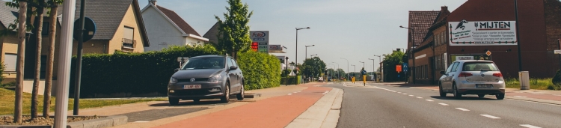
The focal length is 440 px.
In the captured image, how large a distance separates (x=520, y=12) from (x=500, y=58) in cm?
440

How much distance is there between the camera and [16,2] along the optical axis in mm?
6775

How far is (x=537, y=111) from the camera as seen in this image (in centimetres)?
896

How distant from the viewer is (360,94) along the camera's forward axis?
1911 centimetres

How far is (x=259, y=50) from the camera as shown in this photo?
3980 cm

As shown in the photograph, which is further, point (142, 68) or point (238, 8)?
point (142, 68)

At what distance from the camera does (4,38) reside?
3006 centimetres

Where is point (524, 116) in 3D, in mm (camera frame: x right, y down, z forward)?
(4527, 971, 7963)

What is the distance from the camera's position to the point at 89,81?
2361 centimetres

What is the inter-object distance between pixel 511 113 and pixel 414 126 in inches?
129

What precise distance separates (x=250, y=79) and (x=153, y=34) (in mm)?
21085

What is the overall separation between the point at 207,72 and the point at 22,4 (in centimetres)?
635

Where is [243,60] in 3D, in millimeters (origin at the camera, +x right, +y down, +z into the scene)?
(-2174, -219, 26432)

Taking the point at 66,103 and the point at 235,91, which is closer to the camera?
the point at 66,103

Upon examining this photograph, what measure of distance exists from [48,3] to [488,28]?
124ft

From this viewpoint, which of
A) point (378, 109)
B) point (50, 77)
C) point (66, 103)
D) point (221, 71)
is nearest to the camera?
point (66, 103)

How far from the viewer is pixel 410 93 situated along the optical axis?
1908 centimetres

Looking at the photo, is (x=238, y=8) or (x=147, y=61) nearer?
(x=238, y=8)

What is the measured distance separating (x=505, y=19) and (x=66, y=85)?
1540 inches

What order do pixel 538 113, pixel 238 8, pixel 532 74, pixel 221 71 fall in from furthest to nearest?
pixel 532 74 → pixel 238 8 → pixel 221 71 → pixel 538 113

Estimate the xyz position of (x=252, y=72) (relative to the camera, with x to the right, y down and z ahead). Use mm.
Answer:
(-1747, 569, 28078)

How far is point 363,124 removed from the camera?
696 cm

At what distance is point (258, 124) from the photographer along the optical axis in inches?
264
